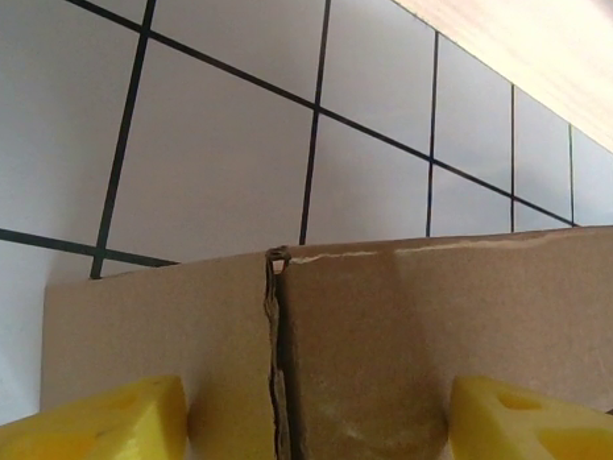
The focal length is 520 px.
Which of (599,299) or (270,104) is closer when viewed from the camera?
(599,299)

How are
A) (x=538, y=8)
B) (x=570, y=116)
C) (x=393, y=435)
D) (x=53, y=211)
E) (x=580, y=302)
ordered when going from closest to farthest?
(x=393, y=435)
(x=580, y=302)
(x=53, y=211)
(x=538, y=8)
(x=570, y=116)

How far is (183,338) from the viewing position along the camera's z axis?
0.106 m

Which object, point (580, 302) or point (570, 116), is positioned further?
point (570, 116)

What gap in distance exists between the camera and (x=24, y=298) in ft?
0.622

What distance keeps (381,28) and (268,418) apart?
0.979 feet

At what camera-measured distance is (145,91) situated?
0.743 feet

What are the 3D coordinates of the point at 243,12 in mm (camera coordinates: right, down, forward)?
(-32, -112, 262)

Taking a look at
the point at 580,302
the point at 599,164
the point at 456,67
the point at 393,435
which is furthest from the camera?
the point at 599,164

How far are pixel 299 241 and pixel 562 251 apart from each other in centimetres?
15.5

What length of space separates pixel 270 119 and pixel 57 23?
106mm

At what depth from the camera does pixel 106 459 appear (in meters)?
0.065

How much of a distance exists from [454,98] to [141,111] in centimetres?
23.5

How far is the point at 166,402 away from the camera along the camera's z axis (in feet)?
0.279

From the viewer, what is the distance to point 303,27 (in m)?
0.287

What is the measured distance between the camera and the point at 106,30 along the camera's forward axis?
0.713ft

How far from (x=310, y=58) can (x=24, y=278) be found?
184mm

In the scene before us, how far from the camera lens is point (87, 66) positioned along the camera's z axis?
8.32 inches

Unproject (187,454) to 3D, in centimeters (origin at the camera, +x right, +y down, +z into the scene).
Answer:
(-2.2, 4.2, 10.0)

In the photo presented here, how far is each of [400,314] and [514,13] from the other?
319 mm

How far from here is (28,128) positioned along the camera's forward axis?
0.195 metres

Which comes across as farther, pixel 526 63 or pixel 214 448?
pixel 526 63

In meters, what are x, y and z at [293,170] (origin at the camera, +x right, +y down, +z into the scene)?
(-0.007, -0.031, 0.273)
